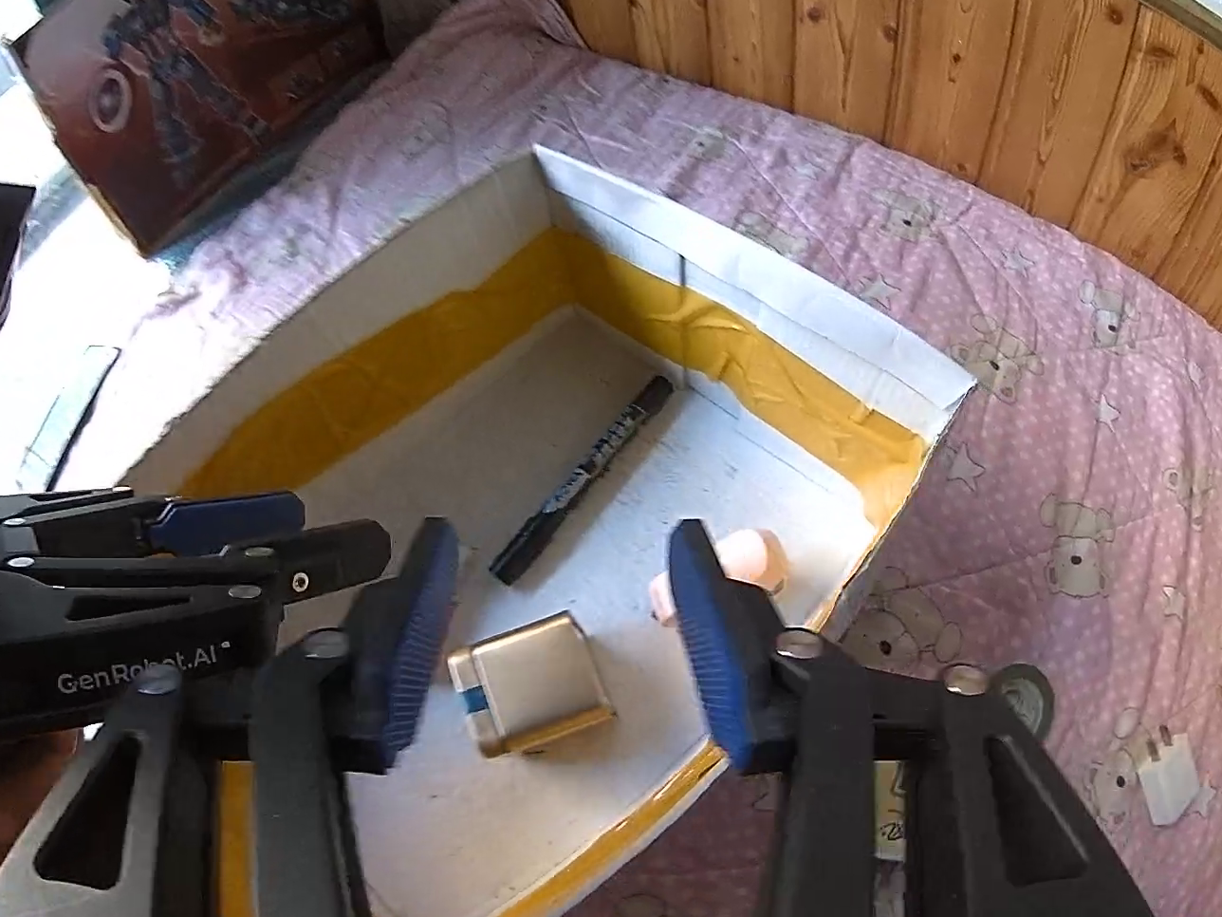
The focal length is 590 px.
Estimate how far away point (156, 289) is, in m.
0.499
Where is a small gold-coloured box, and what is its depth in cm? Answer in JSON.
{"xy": [532, 686], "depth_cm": 19.6}
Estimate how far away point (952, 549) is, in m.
0.231
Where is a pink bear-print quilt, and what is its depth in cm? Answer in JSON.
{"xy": [1038, 511], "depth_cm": 22.7}
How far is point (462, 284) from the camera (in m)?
0.286
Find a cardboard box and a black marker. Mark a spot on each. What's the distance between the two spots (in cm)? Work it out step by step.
Cardboard box: pixel (448, 378), depth ≈ 31.9 cm
Black marker: pixel (543, 524), depth ≈ 27.5 cm
Offset in the image plane ≈ 8.9 cm
Depth offset = 31.9 - 27.5 = 4.4 cm
Straight-line distance = √(offset in the image plane² + depth offset²) = √(8.9² + 4.4²) = 9.9 cm
